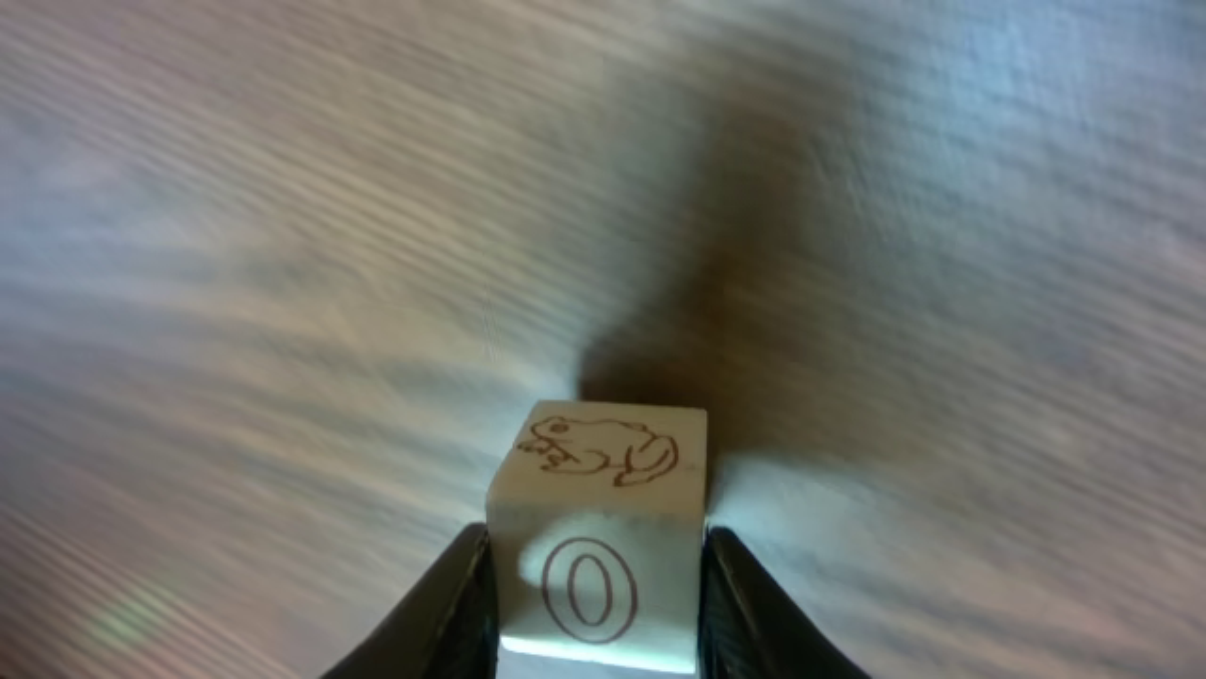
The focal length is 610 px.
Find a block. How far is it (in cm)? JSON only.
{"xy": [596, 489], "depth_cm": 8.8}
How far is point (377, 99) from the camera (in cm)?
11.4
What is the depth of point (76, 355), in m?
0.16
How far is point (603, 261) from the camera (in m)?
0.11
